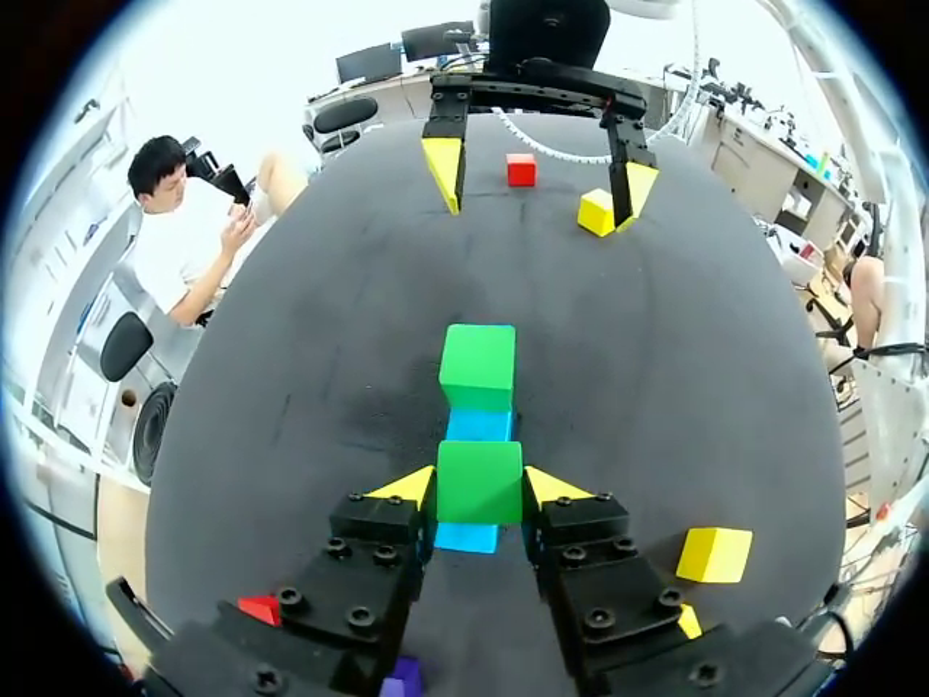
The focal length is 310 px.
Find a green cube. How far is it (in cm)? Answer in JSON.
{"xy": [479, 356], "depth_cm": 13.2}
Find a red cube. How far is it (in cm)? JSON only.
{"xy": [520, 166], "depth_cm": 28.3}
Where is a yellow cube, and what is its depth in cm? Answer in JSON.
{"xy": [595, 214], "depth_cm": 23.6}
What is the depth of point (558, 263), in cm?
23.8
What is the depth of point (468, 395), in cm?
13.4
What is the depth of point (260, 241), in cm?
32.0
